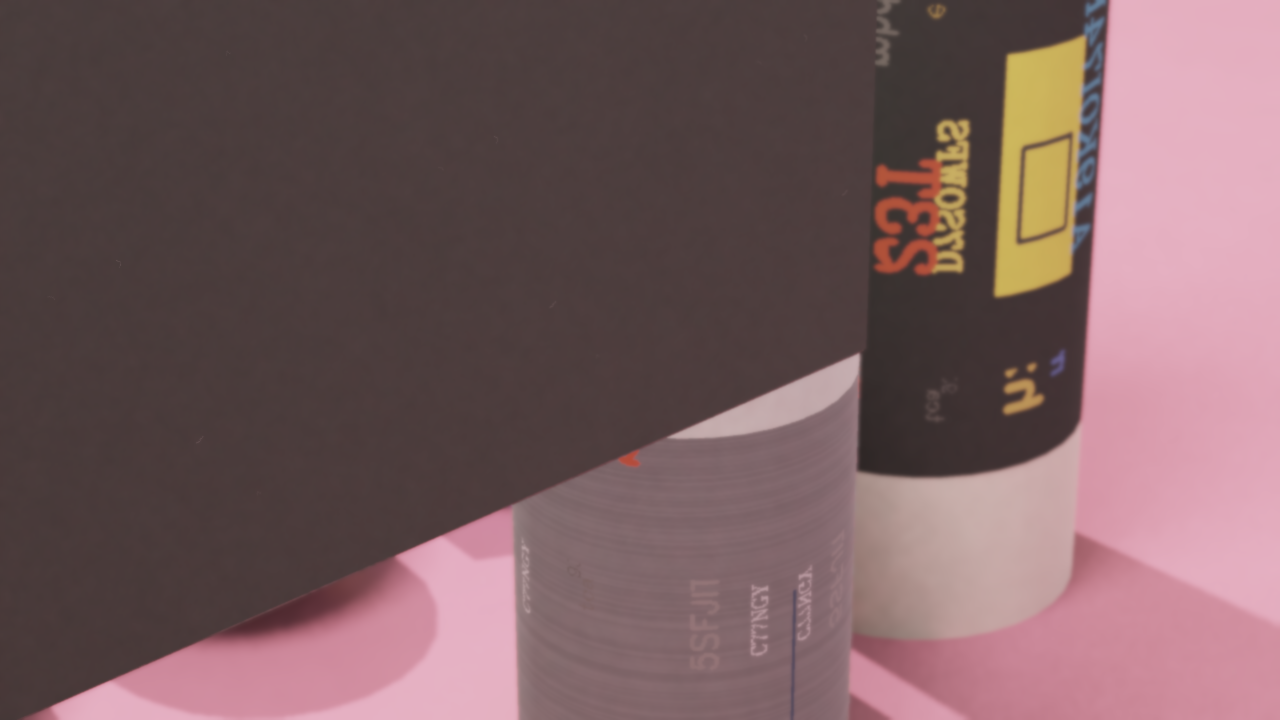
How far is the surface at column 553, row 479 to the surface at column 1068, row 110? Round it. Write numbers in words.

Twenty-three centimetres.

Let me check the distance from the surface at column 957, row 216 to the surface at column 128, row 669. Round it. Write numbers in words.

Twenty-seven centimetres.

distance from camera to the surface at column 1095, row 318? Round it. Write numbers in words.

Seventy-eight centimetres.

